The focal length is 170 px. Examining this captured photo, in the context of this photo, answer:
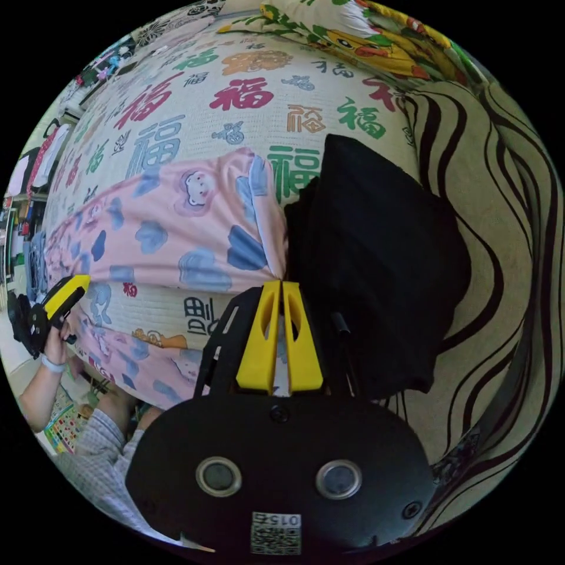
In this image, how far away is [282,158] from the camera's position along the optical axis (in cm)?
14.7
